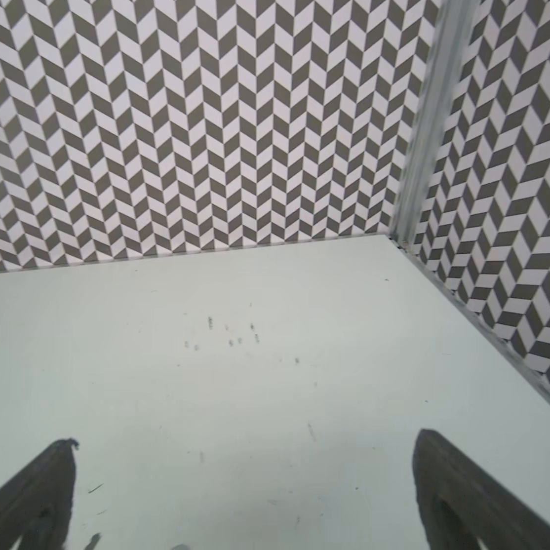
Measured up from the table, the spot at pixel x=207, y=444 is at 0.0 inches.
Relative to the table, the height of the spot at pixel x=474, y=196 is 3.3 inches.
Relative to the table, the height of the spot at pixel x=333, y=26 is 10.7 inches.
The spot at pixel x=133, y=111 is 7.6 inches above the table.
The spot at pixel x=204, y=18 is 11.3 inches above the table.
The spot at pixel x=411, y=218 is 0.6 inches above the table.
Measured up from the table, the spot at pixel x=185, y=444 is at 0.0 inches.
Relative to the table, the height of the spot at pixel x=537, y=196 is 4.6 inches.
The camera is 10.7 inches above the table.
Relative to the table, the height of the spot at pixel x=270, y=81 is 8.5 inches.
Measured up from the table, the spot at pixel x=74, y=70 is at 9.6 inches.
